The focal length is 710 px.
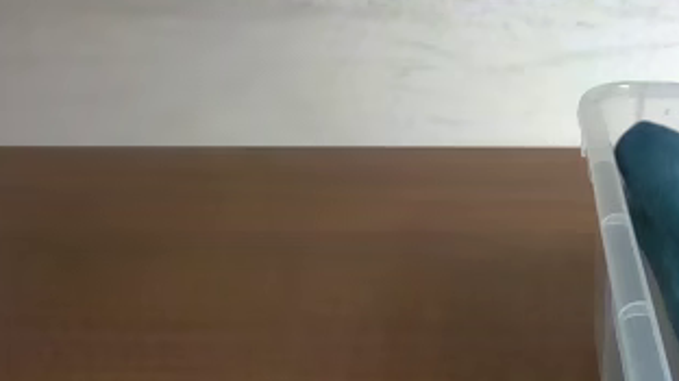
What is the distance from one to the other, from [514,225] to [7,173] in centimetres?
44.3

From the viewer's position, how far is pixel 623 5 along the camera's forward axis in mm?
547

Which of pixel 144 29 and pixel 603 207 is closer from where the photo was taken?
pixel 603 207

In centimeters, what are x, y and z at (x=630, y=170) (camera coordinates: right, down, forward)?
(11.7, -0.9, 27.3)

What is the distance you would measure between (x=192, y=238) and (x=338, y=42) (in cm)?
20.7

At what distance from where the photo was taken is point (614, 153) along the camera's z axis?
29.1 cm

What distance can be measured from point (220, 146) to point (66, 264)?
204 millimetres

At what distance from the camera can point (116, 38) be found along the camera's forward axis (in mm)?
653

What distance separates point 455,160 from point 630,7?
0.611ft

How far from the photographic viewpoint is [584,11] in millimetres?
555

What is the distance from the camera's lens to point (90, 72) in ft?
2.209

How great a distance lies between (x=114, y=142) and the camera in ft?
2.296

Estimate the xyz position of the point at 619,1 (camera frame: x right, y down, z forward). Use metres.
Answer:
(0.221, -0.150, 0.546)

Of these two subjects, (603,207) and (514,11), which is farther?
(514,11)

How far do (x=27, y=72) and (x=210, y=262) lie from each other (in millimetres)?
307

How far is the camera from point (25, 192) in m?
0.626

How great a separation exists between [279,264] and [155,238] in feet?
0.347

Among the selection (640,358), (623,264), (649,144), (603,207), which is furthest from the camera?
(649,144)

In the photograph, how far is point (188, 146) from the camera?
26.91 inches

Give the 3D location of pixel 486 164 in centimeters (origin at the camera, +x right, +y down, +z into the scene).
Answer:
(12.5, -2.2, 59.1)

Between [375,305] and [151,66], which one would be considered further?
[151,66]

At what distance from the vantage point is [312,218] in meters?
0.534

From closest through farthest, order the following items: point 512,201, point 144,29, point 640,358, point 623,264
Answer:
1. point 640,358
2. point 623,264
3. point 512,201
4. point 144,29
